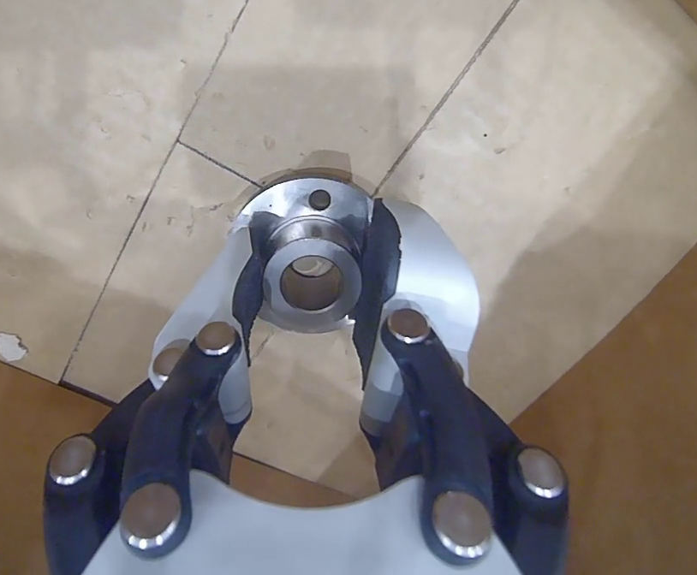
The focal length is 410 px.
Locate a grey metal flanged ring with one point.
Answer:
(307, 281)

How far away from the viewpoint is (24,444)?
13.3 centimetres

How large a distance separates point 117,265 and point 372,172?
0.294 feet

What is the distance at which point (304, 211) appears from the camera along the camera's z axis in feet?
0.377

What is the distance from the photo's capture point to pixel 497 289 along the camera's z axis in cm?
15.7

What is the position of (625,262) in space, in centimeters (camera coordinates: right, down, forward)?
(10.5, -0.9, 16.2)

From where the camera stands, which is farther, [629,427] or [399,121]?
[629,427]

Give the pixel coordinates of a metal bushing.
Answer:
(307, 211)

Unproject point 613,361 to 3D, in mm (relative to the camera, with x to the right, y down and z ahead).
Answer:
(102, 29, 169)

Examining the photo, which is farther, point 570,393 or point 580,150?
point 570,393

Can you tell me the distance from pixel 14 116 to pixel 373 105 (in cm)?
10.4

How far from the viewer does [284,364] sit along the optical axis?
0.158m

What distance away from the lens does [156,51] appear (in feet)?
0.334

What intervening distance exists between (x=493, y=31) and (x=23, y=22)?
129mm

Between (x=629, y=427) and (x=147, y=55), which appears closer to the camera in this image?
(x=147, y=55)

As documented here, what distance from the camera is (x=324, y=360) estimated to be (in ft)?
0.523

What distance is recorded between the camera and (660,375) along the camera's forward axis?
15.1 cm

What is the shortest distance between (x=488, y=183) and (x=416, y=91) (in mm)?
39

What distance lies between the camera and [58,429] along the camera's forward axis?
0.143 meters
